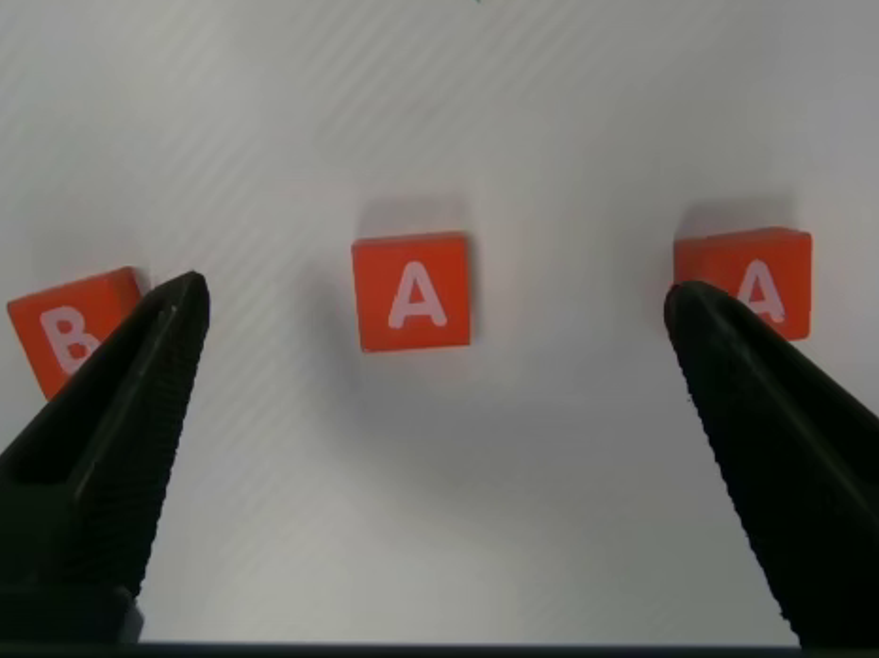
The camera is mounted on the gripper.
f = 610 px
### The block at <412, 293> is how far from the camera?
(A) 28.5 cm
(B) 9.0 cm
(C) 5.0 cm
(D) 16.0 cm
(D) 16.0 cm

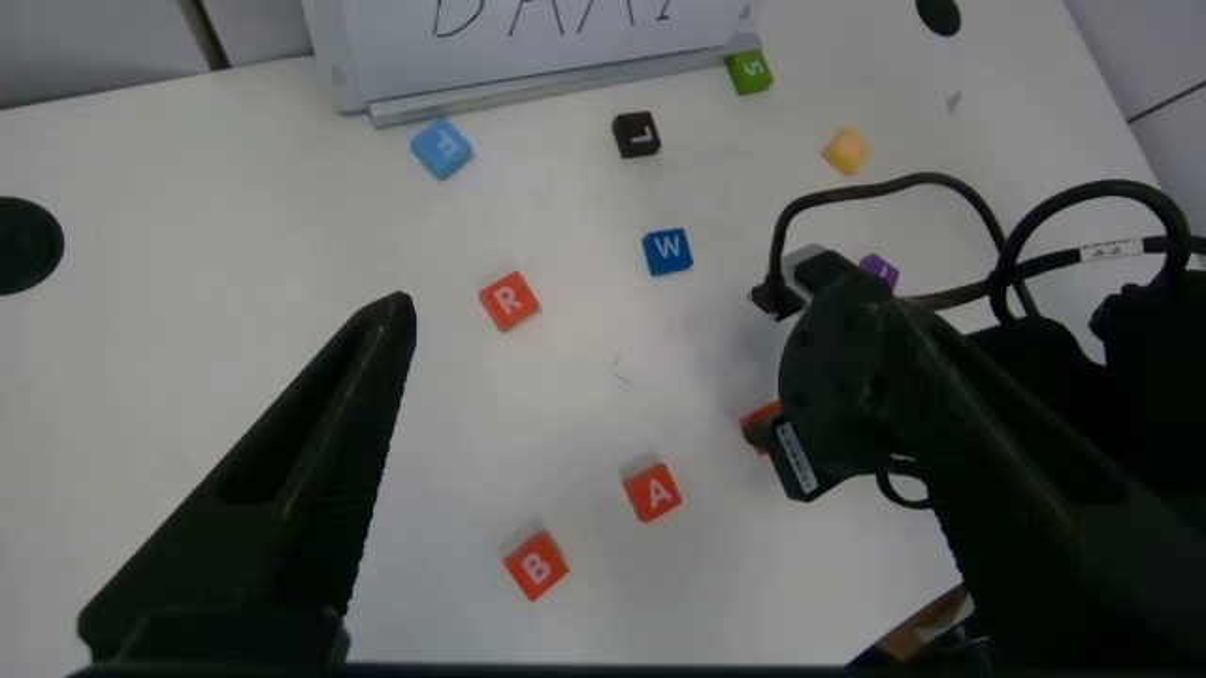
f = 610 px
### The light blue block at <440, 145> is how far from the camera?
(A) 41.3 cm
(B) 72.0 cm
(A) 41.3 cm

